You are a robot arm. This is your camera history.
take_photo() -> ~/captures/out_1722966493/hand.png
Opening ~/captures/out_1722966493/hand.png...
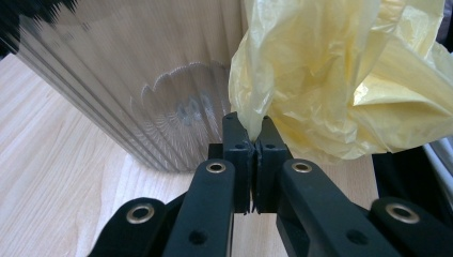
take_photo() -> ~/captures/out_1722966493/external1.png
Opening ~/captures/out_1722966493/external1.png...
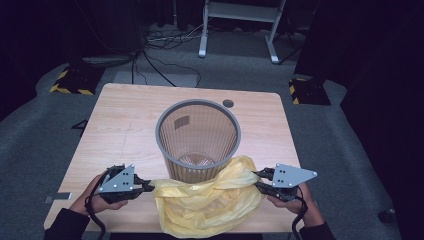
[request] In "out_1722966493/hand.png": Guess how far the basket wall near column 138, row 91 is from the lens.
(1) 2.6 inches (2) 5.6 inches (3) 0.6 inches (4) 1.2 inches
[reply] 2
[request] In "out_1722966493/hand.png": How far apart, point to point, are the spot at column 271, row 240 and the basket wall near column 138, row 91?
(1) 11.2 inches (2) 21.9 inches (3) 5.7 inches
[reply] 3
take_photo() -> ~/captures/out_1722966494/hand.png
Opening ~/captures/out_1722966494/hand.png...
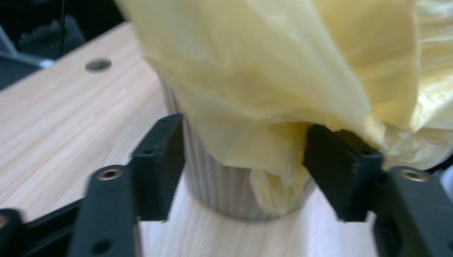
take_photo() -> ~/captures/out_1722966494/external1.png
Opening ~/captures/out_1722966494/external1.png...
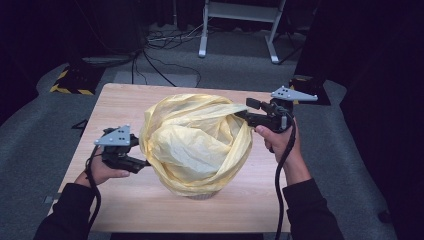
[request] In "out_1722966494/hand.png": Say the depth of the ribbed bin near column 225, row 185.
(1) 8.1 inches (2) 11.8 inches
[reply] 1
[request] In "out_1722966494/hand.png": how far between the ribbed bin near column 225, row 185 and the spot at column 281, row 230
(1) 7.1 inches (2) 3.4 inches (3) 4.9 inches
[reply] 2
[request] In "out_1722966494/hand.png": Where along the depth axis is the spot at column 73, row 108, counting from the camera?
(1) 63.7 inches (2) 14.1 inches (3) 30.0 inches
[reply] 2
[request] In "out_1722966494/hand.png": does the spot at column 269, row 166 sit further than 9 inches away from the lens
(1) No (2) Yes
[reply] 1
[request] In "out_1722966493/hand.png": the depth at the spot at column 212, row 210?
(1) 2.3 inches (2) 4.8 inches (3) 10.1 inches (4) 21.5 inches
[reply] 1
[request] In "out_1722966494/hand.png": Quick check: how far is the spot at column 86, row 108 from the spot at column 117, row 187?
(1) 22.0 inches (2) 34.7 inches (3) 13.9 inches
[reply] 3
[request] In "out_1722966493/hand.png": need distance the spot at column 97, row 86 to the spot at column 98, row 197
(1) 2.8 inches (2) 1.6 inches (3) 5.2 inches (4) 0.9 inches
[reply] 3
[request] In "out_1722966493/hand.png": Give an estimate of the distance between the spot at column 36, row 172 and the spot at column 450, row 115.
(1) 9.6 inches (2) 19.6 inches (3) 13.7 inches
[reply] 3
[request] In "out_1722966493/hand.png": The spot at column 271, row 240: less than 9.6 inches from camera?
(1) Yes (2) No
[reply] 1
